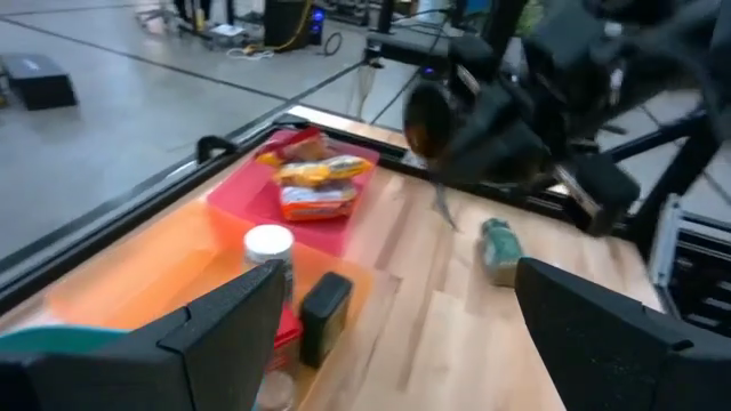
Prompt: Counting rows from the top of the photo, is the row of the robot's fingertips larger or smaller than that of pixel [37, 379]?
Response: Smaller

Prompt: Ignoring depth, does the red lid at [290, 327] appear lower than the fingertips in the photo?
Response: Yes

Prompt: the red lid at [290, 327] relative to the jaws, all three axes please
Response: Left by 0.077 metres, down by 0.146 metres and forward by 0.164 metres

